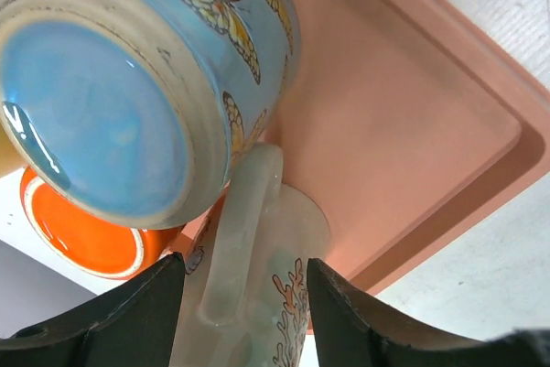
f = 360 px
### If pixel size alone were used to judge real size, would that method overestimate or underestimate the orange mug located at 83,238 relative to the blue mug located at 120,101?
Underestimate.

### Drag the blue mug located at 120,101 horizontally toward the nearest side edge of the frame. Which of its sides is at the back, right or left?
Right.

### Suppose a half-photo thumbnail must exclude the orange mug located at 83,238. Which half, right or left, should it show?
Right.

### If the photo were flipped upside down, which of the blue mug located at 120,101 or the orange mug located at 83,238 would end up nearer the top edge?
The orange mug.

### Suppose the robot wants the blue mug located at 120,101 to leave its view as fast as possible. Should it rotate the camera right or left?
Right.

